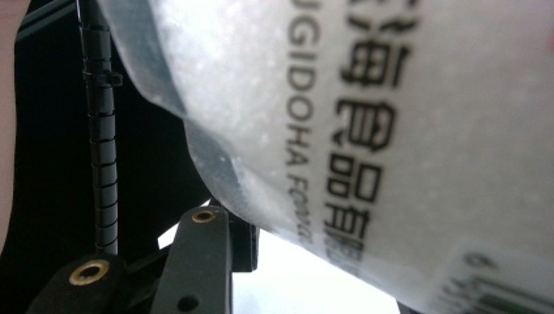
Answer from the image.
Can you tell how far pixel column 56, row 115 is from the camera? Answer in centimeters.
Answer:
38.2
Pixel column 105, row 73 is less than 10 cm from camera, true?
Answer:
no
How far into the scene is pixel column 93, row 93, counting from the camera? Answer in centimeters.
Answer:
17.6
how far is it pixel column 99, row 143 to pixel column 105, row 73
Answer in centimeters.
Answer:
4.5
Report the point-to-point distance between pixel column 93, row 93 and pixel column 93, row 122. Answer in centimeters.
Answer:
1.8
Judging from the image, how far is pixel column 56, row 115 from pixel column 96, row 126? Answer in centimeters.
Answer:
27.3
